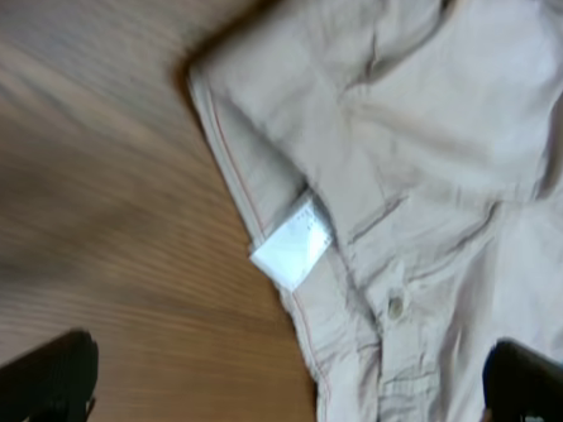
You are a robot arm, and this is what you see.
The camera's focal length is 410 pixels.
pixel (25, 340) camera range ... 0.170 m.
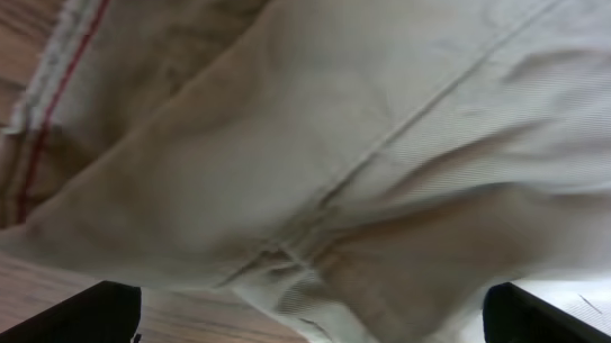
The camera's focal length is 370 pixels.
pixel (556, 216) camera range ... 0.119 m.
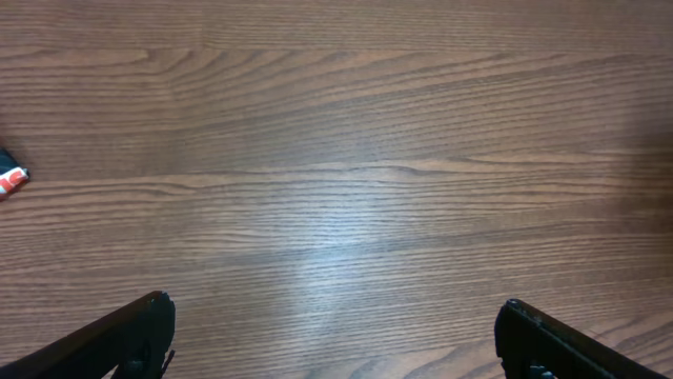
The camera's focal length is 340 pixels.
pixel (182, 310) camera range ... 0.253 m.
